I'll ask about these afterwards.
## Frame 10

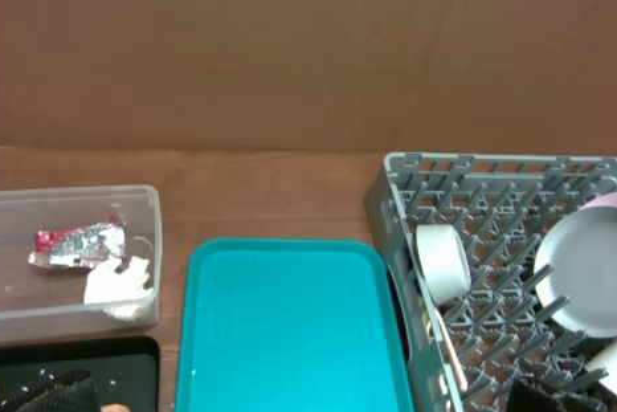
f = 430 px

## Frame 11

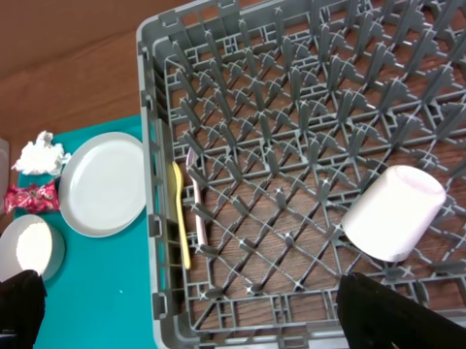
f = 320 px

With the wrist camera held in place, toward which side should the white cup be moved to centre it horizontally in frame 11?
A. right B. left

B

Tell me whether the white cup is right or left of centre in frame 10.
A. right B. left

A

